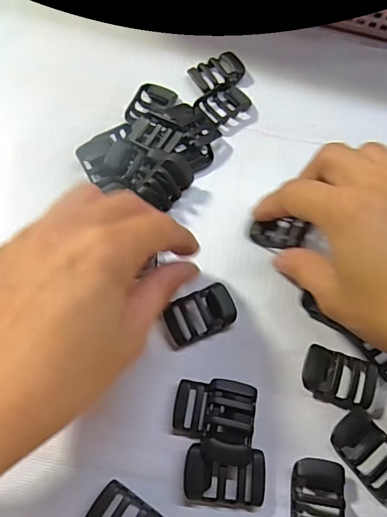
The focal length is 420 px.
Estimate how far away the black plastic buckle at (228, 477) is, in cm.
20.2
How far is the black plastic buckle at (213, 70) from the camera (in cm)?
30.5
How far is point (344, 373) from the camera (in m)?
0.218
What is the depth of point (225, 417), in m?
0.206
